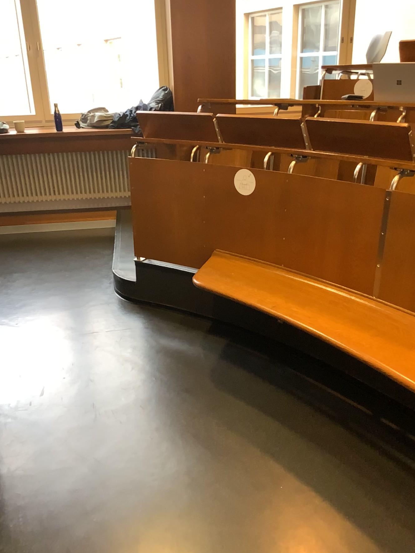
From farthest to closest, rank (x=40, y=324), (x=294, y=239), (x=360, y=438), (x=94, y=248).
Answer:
1. (x=94, y=248)
2. (x=40, y=324)
3. (x=294, y=239)
4. (x=360, y=438)

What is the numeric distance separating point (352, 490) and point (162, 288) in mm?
1787

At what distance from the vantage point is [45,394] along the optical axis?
249cm

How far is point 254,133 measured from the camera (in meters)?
2.67

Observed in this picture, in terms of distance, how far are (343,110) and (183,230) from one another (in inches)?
50.7

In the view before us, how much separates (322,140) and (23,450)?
6.38ft

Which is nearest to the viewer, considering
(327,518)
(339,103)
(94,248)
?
(327,518)

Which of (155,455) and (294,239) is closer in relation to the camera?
(155,455)

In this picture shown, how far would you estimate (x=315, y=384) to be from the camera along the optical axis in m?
2.49

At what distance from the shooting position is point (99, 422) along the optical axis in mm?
2278

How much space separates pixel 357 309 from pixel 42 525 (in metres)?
1.50

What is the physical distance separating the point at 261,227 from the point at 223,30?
2776 mm

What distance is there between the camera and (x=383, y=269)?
2.19 meters

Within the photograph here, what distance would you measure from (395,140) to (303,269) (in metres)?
0.76

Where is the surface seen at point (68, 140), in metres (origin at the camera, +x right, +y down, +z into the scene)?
(-1.33, -1.30, 4.75)

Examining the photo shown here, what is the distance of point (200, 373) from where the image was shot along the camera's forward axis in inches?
104

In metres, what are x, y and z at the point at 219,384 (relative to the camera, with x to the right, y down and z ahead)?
(0.06, 0.55, 2.53)

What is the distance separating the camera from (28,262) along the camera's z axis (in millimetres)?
4164

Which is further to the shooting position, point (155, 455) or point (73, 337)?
point (73, 337)

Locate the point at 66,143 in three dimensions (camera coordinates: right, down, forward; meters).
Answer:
(-1.35, -1.28, 4.75)

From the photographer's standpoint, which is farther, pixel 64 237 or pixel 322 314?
pixel 64 237

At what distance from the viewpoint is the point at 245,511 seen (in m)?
1.81

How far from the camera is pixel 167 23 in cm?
448
